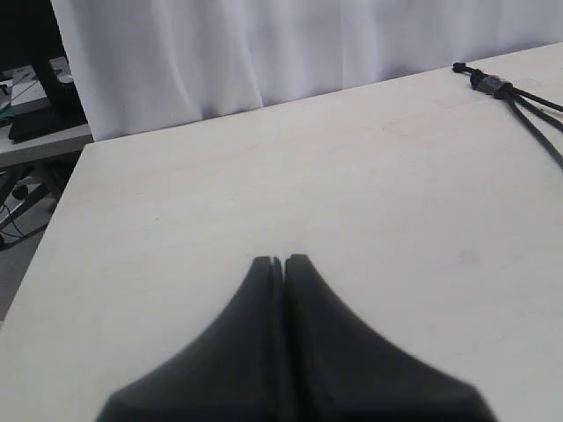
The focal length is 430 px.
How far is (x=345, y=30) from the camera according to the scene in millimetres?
633

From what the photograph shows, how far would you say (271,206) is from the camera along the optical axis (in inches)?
18.01

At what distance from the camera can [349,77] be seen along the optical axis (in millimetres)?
677

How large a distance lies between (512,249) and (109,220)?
1.309 feet

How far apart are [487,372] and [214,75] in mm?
514

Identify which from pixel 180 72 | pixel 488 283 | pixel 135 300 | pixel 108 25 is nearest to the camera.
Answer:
pixel 488 283

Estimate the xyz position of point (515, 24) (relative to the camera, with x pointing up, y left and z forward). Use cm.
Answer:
(26.2, -36.9, 68.5)

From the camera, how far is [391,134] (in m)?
0.545

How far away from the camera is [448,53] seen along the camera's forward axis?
69.3cm

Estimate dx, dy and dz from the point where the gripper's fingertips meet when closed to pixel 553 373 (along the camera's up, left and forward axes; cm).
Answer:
(-8.0, -16.7, 15.0)

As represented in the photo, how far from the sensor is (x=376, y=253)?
1.231ft

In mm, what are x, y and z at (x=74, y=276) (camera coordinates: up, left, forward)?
(-80, 194, 412)

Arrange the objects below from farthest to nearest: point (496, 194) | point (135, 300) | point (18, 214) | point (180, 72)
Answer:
1. point (18, 214)
2. point (180, 72)
3. point (496, 194)
4. point (135, 300)

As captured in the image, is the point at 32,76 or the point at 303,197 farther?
the point at 32,76

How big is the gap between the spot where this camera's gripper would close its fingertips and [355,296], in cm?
23.3

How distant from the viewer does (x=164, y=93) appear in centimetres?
63.7

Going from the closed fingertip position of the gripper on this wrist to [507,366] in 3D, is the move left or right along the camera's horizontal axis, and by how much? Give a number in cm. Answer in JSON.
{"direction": "right", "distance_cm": 14.2}

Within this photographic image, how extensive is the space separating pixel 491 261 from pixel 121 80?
1.711 feet

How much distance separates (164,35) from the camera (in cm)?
58.9

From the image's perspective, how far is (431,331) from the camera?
30.5 centimetres

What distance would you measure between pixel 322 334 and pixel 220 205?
405mm

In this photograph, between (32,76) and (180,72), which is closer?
(180,72)

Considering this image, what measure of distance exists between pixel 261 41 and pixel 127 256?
363mm

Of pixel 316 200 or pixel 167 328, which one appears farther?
pixel 316 200

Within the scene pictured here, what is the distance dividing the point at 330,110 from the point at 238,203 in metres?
0.238

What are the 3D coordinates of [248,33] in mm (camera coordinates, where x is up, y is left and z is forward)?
(223, 44, 613)

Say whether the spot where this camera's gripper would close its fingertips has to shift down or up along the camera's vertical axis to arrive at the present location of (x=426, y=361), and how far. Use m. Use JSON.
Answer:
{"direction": "down", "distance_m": 0.080}
